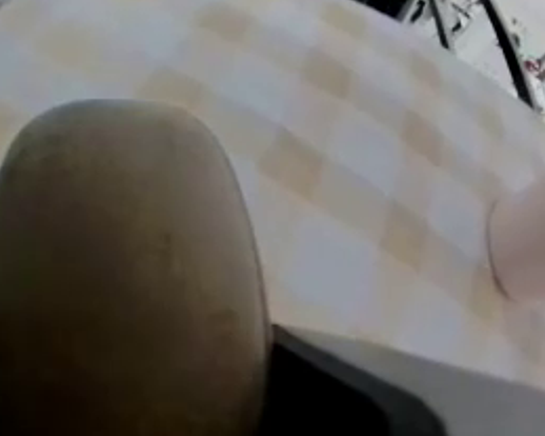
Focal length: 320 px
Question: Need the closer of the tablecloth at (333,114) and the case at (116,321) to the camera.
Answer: The case

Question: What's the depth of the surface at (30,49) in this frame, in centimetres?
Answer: 12.4 centimetres

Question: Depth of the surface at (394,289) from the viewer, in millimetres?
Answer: 169 millimetres

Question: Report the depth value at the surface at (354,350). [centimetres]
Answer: 11.1 centimetres

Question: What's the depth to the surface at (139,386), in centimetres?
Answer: 7.8 centimetres

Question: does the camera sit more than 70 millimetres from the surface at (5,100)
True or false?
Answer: True

